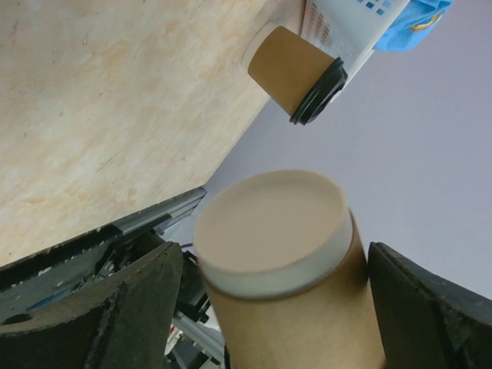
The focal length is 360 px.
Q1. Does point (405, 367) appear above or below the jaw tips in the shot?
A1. Below

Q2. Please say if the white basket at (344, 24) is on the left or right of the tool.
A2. Right

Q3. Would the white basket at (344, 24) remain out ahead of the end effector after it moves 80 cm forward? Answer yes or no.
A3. No

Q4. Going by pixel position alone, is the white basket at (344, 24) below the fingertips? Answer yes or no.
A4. No

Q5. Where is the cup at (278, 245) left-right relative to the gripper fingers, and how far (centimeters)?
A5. Right 0.2 cm

